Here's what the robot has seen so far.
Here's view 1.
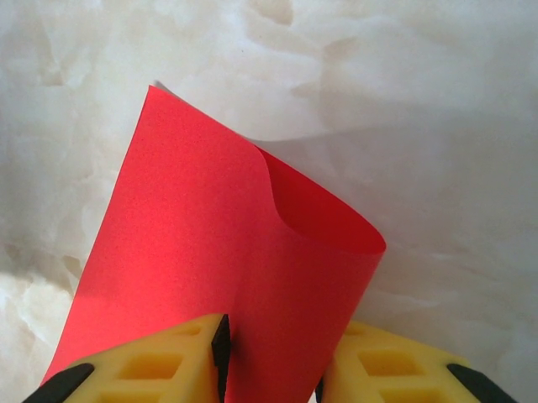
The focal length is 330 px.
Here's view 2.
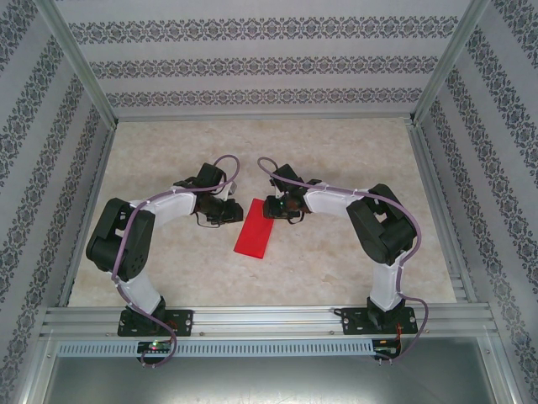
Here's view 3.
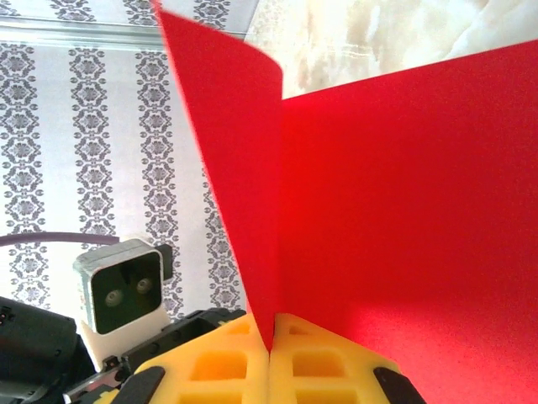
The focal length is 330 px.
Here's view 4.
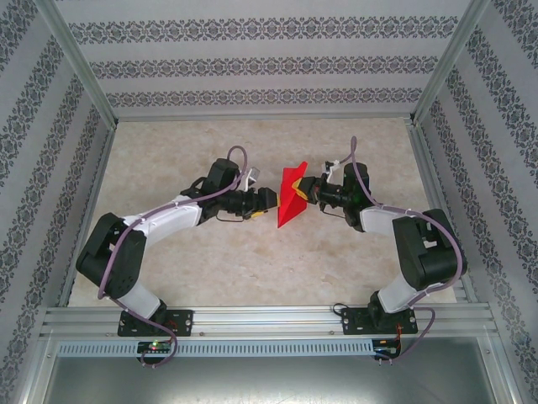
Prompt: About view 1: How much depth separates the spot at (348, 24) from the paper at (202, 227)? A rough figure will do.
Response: 20 mm

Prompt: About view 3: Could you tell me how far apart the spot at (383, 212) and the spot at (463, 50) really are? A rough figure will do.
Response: 133 mm

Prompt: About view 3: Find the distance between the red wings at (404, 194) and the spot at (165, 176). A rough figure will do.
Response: 702 mm

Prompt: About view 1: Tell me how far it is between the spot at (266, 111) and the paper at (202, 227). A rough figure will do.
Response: 39 mm

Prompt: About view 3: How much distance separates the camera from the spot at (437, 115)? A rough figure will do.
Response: 110 mm

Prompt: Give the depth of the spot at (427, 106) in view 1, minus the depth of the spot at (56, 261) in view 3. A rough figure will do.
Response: -614 mm

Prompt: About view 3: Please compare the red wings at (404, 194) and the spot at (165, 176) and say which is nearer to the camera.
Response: the red wings at (404, 194)

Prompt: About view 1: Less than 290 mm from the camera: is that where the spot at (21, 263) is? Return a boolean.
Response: true

